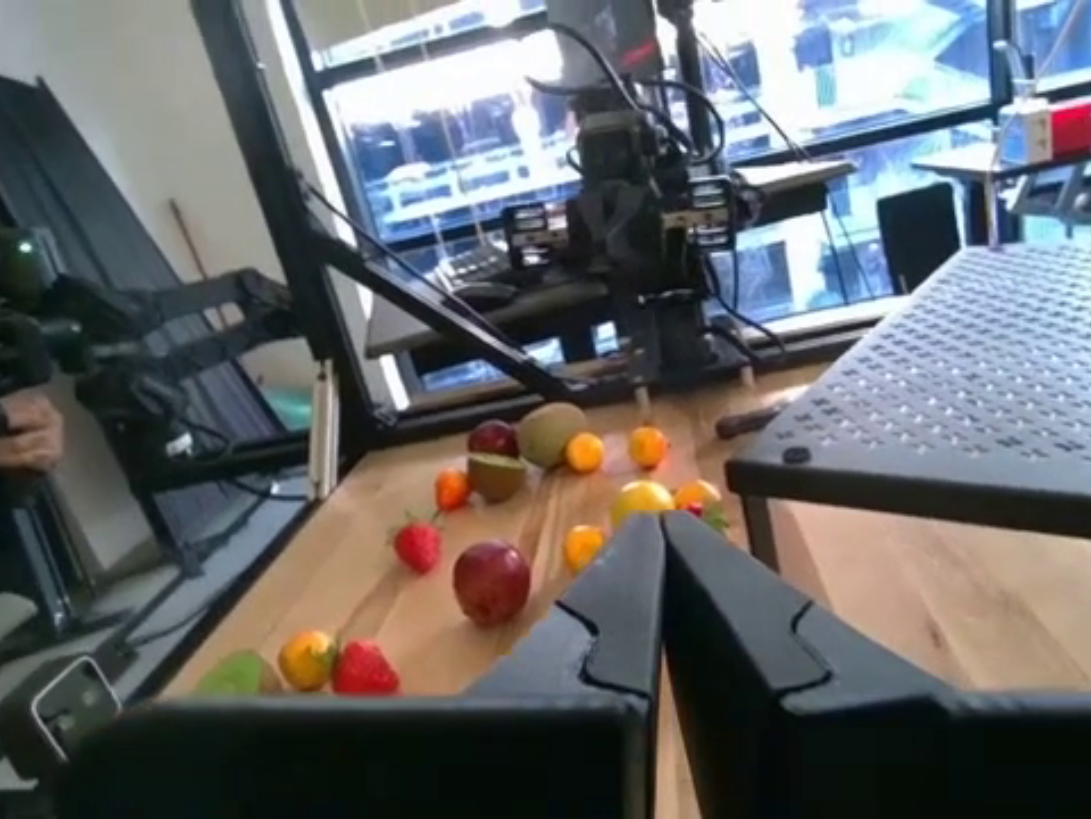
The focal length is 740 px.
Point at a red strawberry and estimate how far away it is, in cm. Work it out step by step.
Location: (364, 674)
Endpoints: (335, 667), (392, 667)
Size in pixels = 392 − 335 = 57 px
Physical size ≈ 2.9 cm
Distance from the camera = focal length × physical size / size in pixels = 740 × 2.9 / 57 = 37.6 cm
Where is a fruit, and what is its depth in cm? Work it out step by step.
Location: (489, 572)
Endpoints: (462, 553), (520, 611)
Size in pixels = √((520 − 462)² + (611 − 553)²) = 82 px
Physical size ≈ 4.8 cm
Distance from the camera = focal length × physical size / size in pixels = 740 × 4.8 / 82 = 43.3 cm
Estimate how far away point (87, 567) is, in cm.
288.2
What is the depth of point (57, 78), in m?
3.21
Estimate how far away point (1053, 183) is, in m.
3.18
